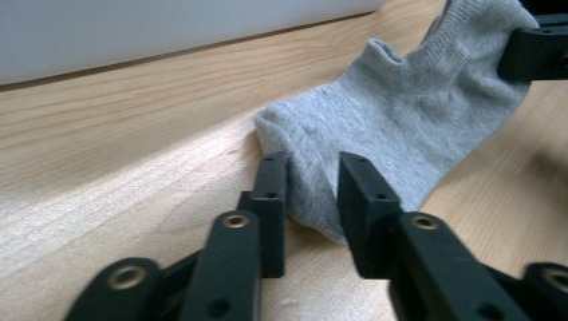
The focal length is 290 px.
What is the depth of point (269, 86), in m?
0.151
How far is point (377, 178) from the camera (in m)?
0.082
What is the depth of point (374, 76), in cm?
15.9
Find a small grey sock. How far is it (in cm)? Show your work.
Pixel: (409, 110)
Opposite edges: (367, 47), (447, 170)
Span in pixels = √((447 − 367)² + (170 − 47)²) = 147 px
Real span ≈ 7.7 cm
Depth = focal length × real span ÷ span in pixels = 290 × 7.7 ÷ 147 = 15.2 cm
